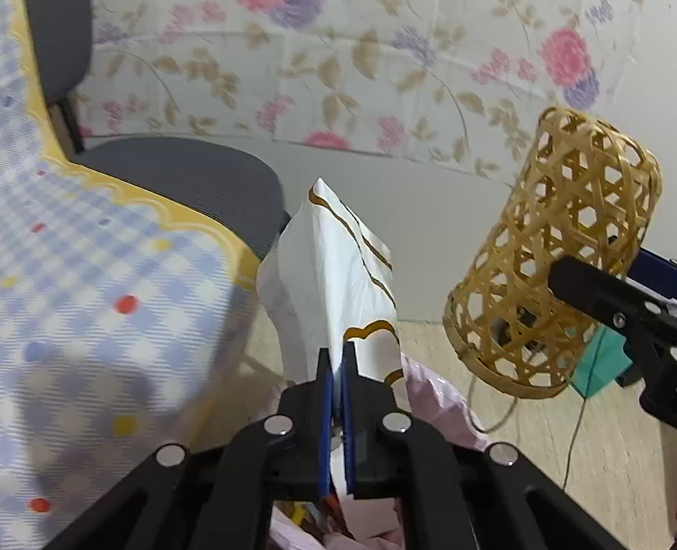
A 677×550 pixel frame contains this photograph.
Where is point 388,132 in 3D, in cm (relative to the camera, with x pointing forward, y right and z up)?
(51.9, 8.1, 23.3)

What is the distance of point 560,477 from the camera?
21.89 inches

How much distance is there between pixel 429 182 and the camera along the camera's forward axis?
58.0cm

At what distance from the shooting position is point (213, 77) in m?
0.452

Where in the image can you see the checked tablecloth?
(31, 262)

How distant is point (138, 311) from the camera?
0.182 meters

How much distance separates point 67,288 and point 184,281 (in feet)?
0.294

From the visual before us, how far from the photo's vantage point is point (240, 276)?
0.235 m

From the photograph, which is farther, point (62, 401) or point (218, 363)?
point (218, 363)

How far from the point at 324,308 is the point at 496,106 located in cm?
52.7

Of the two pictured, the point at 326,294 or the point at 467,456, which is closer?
the point at 467,456

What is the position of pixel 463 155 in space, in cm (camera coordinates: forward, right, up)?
(53.9, 21.8, 20.6)

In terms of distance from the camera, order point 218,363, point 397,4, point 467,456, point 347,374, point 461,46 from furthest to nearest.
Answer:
point 461,46
point 397,4
point 218,363
point 347,374
point 467,456

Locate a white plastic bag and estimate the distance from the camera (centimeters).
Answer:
(336, 279), 13.6 centimeters

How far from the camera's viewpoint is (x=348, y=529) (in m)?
0.393

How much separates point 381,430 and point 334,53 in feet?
1.682

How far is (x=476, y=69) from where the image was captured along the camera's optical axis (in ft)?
1.425

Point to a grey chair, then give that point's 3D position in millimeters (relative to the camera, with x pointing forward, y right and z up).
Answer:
(180, 174), at (297, -153, 98)

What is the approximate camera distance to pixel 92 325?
6.48 inches

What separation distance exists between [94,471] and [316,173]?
1.762 ft
